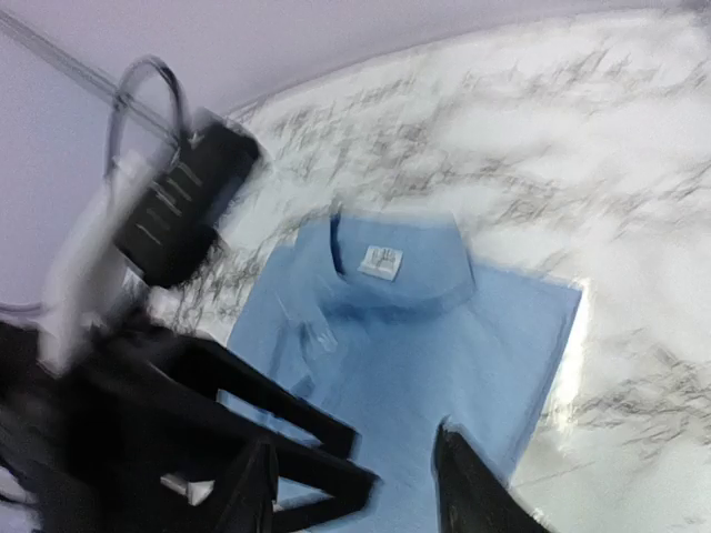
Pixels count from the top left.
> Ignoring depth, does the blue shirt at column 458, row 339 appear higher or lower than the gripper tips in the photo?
higher
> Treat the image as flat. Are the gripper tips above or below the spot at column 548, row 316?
below
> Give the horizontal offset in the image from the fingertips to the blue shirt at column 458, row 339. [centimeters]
right 7.9 centimeters
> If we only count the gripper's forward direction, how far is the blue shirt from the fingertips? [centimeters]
14.9 centimeters
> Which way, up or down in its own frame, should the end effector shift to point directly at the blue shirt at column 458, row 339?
down
